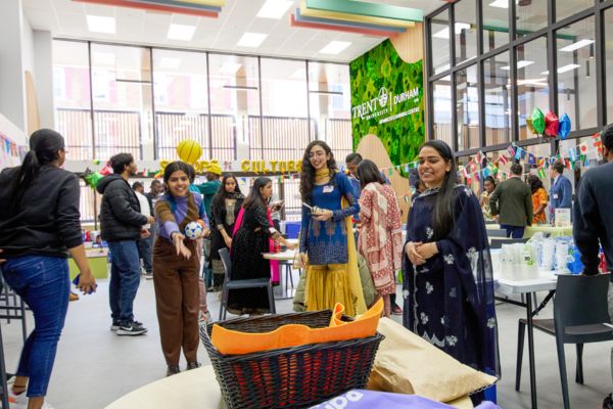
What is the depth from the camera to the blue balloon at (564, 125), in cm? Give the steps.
Edge pixels: (565, 113), (563, 139)
Physical size across the view ≈ 34.9 cm
Apparent size = √((565 - 563)² + (139 - 113)²) = 26 px
Focal length ≈ 480 px
Distance from the camera = focal length × physical size / apparent size = 480 × 34.9 / 26 = 644.3 cm
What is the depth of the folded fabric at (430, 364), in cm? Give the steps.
Edge pixels: (375, 355), (497, 378)
Physical size across the view ≈ 22.5 cm
Apparent size = √((497 - 375)² + (378 - 355)²) = 124 px
Distance from the camera = focal length × physical size / apparent size = 480 × 22.5 / 124 = 87.1 cm
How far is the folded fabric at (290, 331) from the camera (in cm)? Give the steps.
Edge pixels: (211, 339), (381, 316)
Physical size across the view ≈ 28.3 cm
Apparent size = √((381 - 211)² + (339 - 316)²) = 172 px
Distance from the camera = focal length × physical size / apparent size = 480 × 28.3 / 172 = 79.0 cm
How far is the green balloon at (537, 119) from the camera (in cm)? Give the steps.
Edge pixels: (537, 107), (538, 134)
Physical size across the view ≈ 36.7 cm
Apparent size = √((538 - 537)² + (134 - 107)²) = 27 px
Distance from the camera = focal length × physical size / apparent size = 480 × 36.7 / 27 = 652.4 cm
